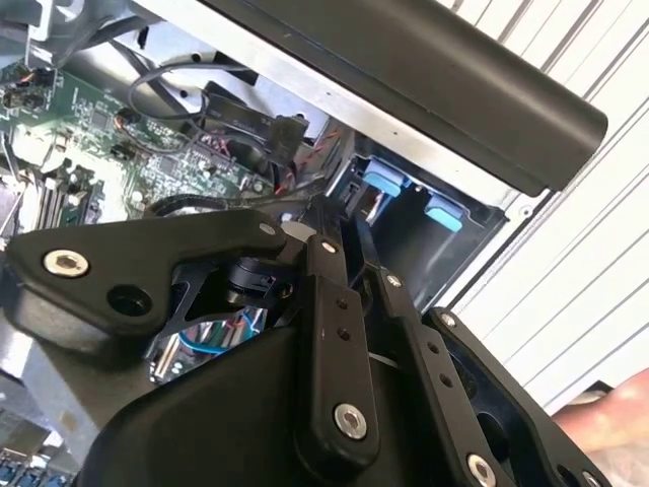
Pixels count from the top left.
The photo places the spot at pixel <616, 86> at a depth of 27.9 cm.
The spot at pixel <266, 183> has a depth from the camera of 31.9 cm.
Checking the spot at pixel <59, 426> against the spot at pixel <370, 60>, the farther from the camera turns out to be the spot at pixel <370, 60>.
In this image, the depth of the spot at pixel <638, 145> is roughly 29.4 cm.
The range from the camera to the spot at pixel <449, 162> is 15.0 cm.
The z-distance from the camera to the spot at pixel <537, 328> is 38.0 cm.
